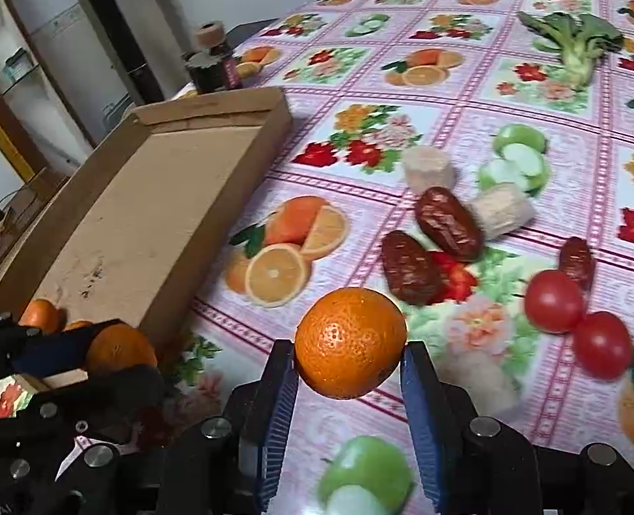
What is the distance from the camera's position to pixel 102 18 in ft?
4.688

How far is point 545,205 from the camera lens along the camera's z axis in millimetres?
217

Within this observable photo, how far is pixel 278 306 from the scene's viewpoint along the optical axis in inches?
9.16

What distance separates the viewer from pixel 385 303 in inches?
4.57

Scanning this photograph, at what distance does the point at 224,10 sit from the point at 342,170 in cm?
185.6

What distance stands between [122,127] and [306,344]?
1.283ft

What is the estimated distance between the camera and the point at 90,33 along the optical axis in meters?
1.685

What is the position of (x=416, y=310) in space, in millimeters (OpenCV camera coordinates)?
(52, 28, 205)

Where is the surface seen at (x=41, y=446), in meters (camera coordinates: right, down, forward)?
(-0.087, 0.058, 0.092)

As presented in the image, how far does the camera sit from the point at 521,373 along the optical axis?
0.166m

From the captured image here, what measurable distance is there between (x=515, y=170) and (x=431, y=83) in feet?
0.459

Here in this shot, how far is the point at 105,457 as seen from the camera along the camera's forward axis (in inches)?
2.70

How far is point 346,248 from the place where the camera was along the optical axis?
246 millimetres

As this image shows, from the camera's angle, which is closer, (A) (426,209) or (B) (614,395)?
(B) (614,395)

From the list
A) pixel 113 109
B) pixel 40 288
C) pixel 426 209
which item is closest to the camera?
pixel 426 209

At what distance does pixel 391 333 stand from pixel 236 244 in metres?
0.185

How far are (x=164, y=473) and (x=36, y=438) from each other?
65mm

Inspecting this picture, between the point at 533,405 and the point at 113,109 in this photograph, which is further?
the point at 113,109

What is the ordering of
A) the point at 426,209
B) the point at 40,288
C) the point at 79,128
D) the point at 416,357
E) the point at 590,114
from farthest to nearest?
the point at 79,128 > the point at 40,288 > the point at 590,114 > the point at 426,209 > the point at 416,357

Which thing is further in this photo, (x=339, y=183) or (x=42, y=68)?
(x=42, y=68)

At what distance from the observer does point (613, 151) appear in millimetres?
224

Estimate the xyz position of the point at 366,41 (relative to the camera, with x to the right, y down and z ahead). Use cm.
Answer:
(5.7, -26.4, 43.8)

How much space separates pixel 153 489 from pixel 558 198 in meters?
0.254
